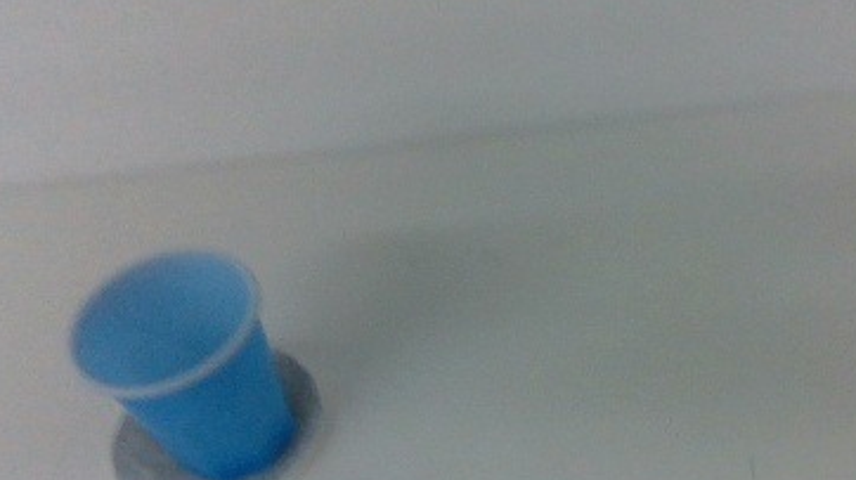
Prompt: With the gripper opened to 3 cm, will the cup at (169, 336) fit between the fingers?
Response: no

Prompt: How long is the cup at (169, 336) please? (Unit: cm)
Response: 10 cm

